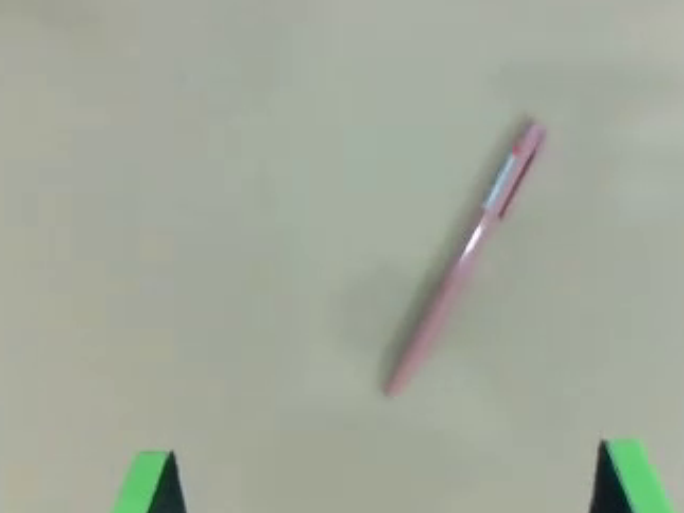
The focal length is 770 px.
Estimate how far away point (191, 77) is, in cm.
32.4
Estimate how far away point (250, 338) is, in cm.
34.6
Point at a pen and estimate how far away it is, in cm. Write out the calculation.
Location: (519, 157)
Endpoints: (393, 395), (537, 126)
Span in the image = sqrt((537 - 393)^2 + (395 - 126)^2) = 305 px
Real span: about 13.7 cm
Depth = focal length * real span / span in the image = 770 * 13.7 / 305 = 34.6 cm
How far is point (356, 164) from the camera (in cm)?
33.3
